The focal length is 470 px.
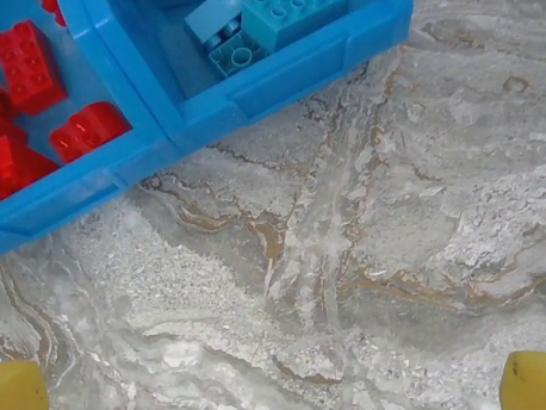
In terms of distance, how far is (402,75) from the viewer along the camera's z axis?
0.986 feet

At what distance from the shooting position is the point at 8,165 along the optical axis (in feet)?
0.837

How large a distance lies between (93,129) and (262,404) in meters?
0.201

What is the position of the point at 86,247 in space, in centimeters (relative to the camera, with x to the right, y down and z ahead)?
(-12.3, 2.8, 30.6)

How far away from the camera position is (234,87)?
255 millimetres

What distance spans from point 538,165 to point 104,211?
0.272 meters

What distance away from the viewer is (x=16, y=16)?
1.201 feet

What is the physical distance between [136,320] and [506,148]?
0.810 ft

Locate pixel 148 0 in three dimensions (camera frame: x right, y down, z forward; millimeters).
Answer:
(-94, -154, 346)

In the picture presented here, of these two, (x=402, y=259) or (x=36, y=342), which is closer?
(x=402, y=259)

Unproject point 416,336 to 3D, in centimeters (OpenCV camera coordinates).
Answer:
(7.9, 7.3, 25.8)

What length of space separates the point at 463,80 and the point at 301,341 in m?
0.190

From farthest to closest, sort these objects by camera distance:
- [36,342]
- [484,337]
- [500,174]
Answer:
1. [36,342]
2. [500,174]
3. [484,337]

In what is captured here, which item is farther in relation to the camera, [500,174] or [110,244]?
[110,244]

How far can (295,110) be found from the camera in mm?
307

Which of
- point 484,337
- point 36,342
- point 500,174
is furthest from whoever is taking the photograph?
point 36,342

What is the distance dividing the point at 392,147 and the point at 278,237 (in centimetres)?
9.0

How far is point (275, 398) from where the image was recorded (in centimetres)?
26.1

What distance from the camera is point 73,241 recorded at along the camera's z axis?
12.16 inches

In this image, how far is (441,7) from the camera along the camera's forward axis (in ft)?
1.013

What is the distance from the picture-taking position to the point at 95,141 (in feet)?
0.980

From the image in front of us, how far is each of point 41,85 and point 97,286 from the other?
0.478 ft

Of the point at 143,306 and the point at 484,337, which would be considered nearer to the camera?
the point at 484,337
